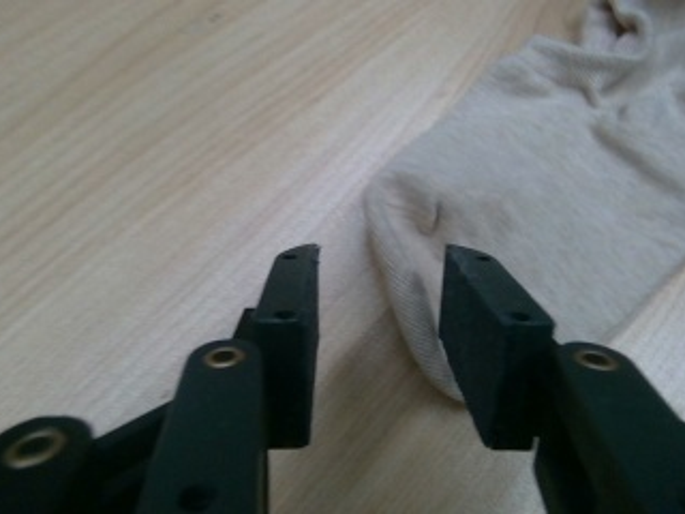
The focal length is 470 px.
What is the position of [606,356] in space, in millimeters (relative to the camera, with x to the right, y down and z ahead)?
(39, 15, 68)

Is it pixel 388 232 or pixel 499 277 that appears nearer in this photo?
pixel 499 277

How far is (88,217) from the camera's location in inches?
5.77

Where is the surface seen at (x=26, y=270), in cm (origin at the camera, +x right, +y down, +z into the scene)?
(-9.6, 0.4, 13.9)

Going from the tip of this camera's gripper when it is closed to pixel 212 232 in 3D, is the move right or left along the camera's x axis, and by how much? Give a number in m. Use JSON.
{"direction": "left", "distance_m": 0.048}

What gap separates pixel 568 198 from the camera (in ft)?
0.43

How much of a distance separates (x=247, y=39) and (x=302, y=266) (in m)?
0.12

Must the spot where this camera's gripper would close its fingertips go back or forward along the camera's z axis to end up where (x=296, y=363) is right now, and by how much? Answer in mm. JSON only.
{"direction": "back", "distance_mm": 39}

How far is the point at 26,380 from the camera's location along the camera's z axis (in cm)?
12.6

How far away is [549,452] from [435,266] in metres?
0.06

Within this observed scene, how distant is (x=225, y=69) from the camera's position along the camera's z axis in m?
0.17

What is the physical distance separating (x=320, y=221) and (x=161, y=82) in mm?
84

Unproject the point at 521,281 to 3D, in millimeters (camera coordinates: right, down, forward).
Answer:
(45, 6, 117)

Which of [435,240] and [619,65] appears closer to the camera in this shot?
[435,240]

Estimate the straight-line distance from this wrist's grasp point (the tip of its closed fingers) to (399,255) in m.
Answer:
0.01

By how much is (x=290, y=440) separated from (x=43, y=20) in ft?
0.66

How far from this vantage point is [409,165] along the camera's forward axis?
0.472 feet

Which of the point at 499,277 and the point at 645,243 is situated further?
the point at 645,243

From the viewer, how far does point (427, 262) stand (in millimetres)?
120

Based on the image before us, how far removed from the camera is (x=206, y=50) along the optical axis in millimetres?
176

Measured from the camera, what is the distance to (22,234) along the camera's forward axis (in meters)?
0.14

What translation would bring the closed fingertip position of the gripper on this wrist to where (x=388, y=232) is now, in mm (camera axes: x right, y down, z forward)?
(4, -14, 14)

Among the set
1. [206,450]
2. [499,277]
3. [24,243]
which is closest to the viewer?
[206,450]

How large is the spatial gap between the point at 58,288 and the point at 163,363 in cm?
4.2

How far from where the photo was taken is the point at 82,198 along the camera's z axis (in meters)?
0.15

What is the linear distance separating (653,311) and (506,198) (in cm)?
5.1

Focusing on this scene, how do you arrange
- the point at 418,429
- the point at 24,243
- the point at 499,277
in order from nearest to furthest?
the point at 499,277 → the point at 418,429 → the point at 24,243
